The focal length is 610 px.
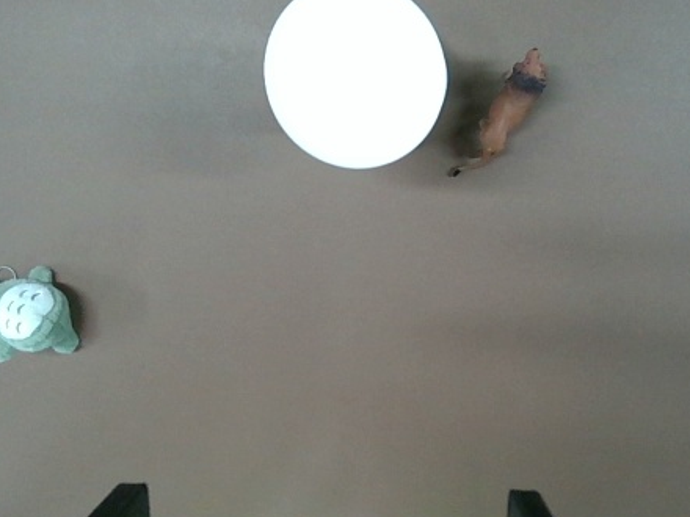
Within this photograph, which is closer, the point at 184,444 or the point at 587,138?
the point at 587,138

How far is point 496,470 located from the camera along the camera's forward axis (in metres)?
0.678

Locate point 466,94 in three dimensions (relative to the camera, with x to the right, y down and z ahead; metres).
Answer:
(0.119, -0.159, 0.597)

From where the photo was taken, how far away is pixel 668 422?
64.4cm

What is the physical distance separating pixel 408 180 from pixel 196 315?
0.274 m

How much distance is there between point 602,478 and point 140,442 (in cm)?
54.1

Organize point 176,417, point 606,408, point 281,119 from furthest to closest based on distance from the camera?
1. point 176,417
2. point 606,408
3. point 281,119

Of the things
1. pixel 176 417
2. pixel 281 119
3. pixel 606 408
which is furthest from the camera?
pixel 176 417

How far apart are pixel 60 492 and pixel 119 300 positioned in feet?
0.896

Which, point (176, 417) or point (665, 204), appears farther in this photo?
point (176, 417)

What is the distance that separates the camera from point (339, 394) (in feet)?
2.225

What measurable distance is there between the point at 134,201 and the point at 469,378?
0.408m

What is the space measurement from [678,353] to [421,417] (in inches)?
11.21

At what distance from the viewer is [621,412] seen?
0.647 meters

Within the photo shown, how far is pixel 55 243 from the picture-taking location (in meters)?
0.675

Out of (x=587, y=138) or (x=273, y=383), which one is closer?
(x=587, y=138)

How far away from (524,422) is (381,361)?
17.4 centimetres

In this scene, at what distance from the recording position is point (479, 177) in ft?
2.011

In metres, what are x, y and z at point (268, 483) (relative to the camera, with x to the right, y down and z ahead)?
(-0.090, 0.268, 0.712)

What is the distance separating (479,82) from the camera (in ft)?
1.948

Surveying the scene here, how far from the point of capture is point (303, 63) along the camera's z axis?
38.3 centimetres

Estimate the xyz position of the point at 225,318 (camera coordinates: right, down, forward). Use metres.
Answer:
(-0.132, 0.067, 0.674)

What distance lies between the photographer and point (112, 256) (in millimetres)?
672
